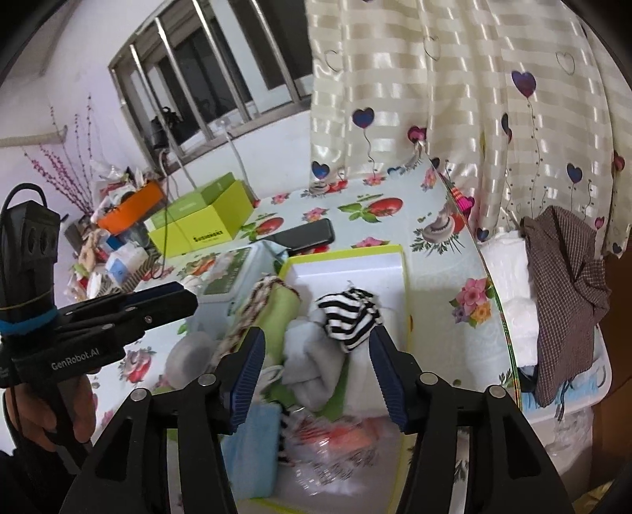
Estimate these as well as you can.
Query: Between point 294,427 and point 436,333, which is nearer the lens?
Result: point 294,427
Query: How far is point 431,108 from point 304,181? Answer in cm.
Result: 35.2 centimetres
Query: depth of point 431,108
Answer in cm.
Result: 34.7 centimetres
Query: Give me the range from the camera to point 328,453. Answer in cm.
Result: 13.3 centimetres
